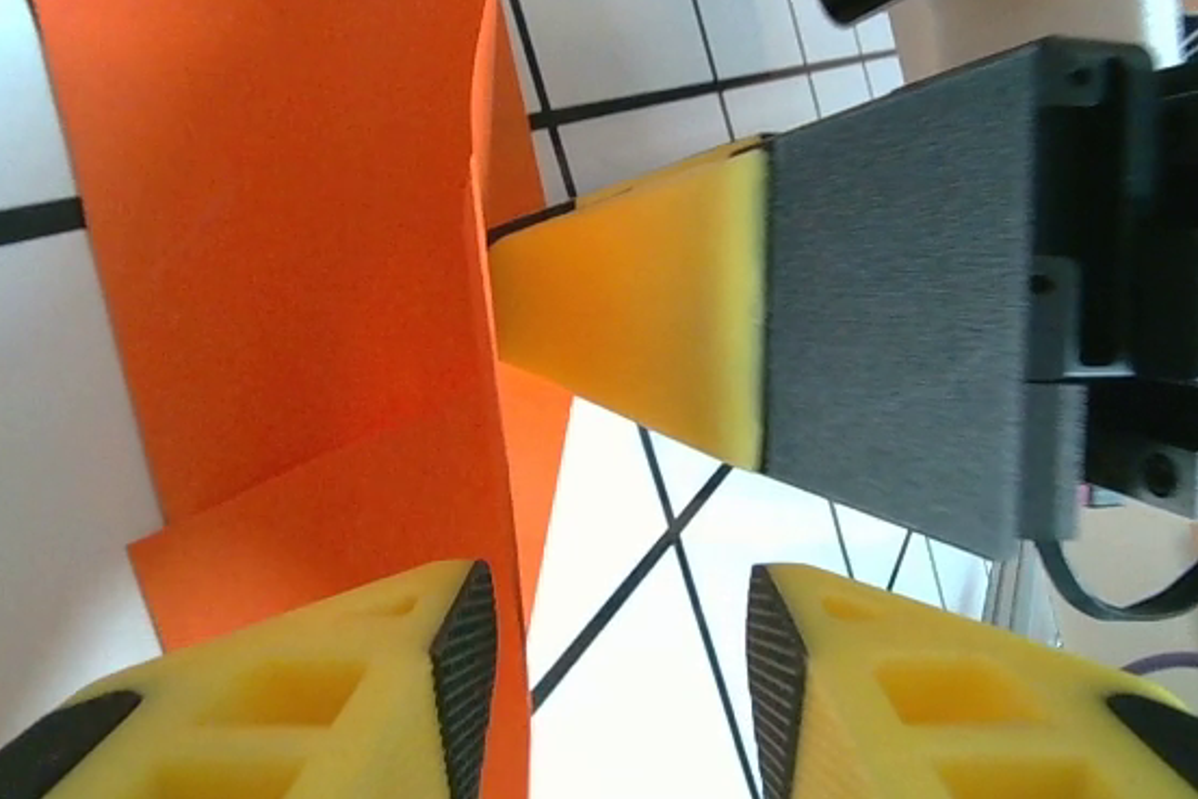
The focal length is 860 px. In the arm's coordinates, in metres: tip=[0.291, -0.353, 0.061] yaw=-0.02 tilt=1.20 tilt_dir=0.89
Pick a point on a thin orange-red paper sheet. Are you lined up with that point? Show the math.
Thin orange-red paper sheet: at (263, 11)
Spot straight below the gripper: (317, 603)
Offset right in the picture ~ -0.026 m
Offset up in the picture ~ 0.083 m
Picture right, in the arm's axes = (cos(yaw), sin(yaw)) = (cos(-0.02), sin(-0.02)) = (1.000, -0.020)
Picture up, in the arm's axes = (-sin(yaw), cos(yaw)) = (0.020, 1.000)
Move = offset right * picture right + offset up * picture up = -0.026 * (1.000, -0.020) + 0.083 * (0.020, 1.000) = (-0.024, 0.084) m
Goal = tip + move = (0.291, -0.353) + (-0.024, 0.084) = (0.267, -0.269) m
Distance to move = sqrt((-0.024)**2 + 0.084**2) = 0.087 m
Lined up (within 0.02 m)? 0.087 >= 0.02, so no
